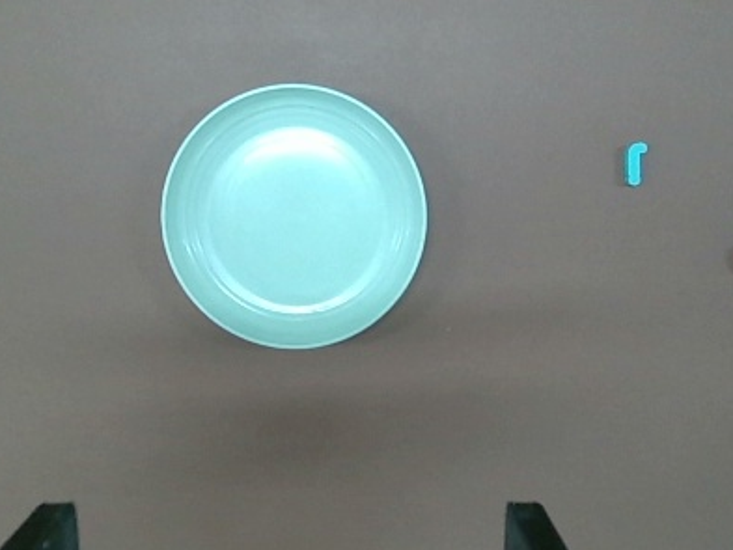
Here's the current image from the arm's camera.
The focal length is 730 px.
[INFO] 3D distance between the spot at pixel <360, 366> and the spot at pixel <84, 280>: 23 centimeters
[INFO] the spot at pixel <659, 101> camera distance: 56 centimeters
[INFO] the spot at pixel <342, 101> / the spot at pixel <659, 101> distance: 24 centimeters
[INFO] true distance the spot at pixel <573, 420> to the spot at pixel <286, 125>: 33 centimeters
[INFO] the spot at pixel <573, 420> distance to camera: 59 centimeters
[INFO] the spot at pixel <360, 366> range from camera: 58 centimeters
[INFO] distance camera to the spot at pixel <84, 280>: 56 centimeters
